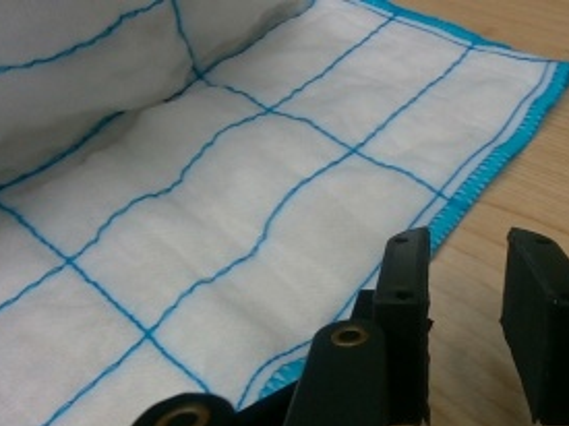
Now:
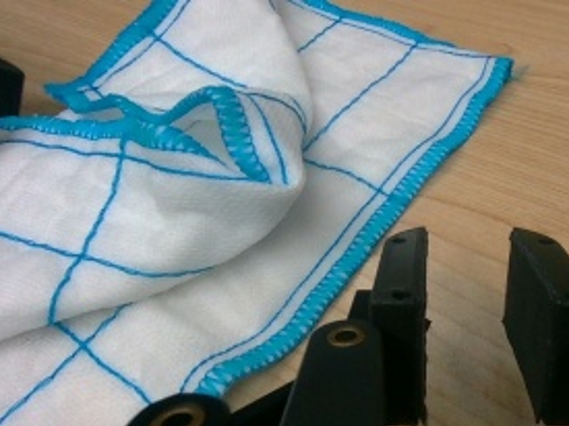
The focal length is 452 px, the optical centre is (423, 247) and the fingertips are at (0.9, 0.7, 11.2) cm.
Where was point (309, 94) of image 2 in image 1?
[365, 92]
